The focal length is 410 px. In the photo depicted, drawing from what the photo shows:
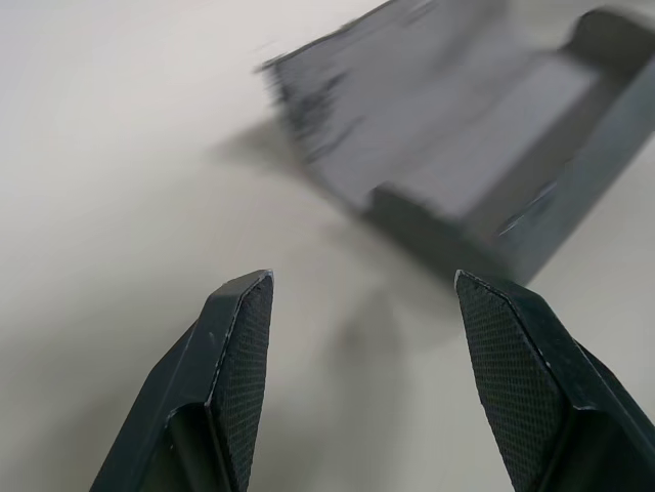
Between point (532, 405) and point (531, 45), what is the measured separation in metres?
0.21

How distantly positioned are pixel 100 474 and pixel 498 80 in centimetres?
21.3

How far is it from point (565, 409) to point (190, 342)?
0.06m

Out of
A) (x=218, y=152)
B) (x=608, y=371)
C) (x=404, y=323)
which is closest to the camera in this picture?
(x=608, y=371)

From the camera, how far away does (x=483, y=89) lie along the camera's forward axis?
191mm

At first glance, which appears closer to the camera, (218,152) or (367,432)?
(367,432)

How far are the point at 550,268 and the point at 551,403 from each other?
0.09 meters

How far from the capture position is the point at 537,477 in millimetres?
64

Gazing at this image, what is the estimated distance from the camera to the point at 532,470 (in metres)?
0.07

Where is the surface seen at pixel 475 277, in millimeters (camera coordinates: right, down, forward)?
(35, 7, 95)

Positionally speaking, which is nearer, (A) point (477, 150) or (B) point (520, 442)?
(B) point (520, 442)

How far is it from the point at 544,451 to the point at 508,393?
0.01 meters

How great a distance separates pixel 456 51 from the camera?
201 millimetres

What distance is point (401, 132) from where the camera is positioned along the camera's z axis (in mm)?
174

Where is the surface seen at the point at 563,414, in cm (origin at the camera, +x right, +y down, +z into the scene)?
(3.4, 2.4, 5.8)

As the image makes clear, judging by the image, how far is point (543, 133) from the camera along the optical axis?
0.577ft

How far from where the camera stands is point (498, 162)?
167mm

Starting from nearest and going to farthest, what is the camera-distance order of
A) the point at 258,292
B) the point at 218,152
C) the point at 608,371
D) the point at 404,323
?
the point at 608,371
the point at 258,292
the point at 404,323
the point at 218,152

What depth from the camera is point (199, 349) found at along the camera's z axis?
0.07m

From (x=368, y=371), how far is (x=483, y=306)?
43 mm

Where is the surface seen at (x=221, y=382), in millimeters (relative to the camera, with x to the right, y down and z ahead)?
(-16, 21, 62)

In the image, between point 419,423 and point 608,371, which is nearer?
point 608,371

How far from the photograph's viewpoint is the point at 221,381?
6.3 cm
